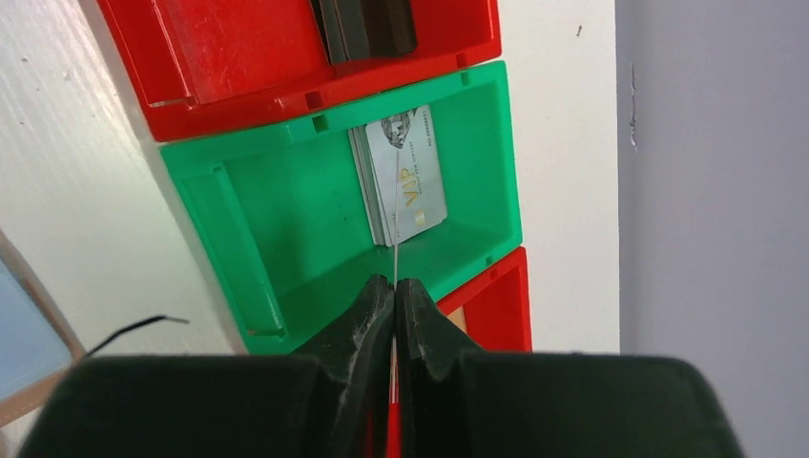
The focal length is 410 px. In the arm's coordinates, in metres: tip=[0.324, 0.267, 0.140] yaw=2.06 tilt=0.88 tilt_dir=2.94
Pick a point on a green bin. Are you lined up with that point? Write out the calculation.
Green bin: pixel (265, 180)
Where the gripper would land if it went straight down: (268, 217)
Offset right in the image ≈ -0.001 m
Offset up in the image ≈ 0.022 m
Image right, in the arm's axes = (cos(yaw), sin(yaw)) = (cos(2.06), sin(2.06)) = (-0.470, 0.883)
Image up, in the arm's axes = (-sin(yaw), cos(yaw)) = (-0.883, -0.470)
Move = offset right * image right + offset up * image up = -0.001 * (-0.470, 0.883) + 0.022 * (-0.883, -0.470) = (-0.019, -0.011) m
New position = tip + move = (0.324, 0.267) + (-0.019, -0.011) = (0.305, 0.256) m
Distance to move = sqrt((-0.019)^2 + (-0.011)^2) = 0.022 m
Lined up (within 0.02 m)? 0.022 >= 0.02, so no
